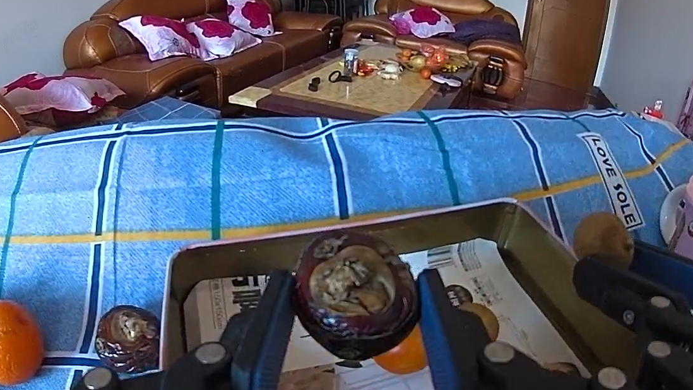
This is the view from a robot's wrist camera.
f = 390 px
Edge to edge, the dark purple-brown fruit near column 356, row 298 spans 3.9 centimeters.
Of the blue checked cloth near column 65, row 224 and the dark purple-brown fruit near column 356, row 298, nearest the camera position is the dark purple-brown fruit.
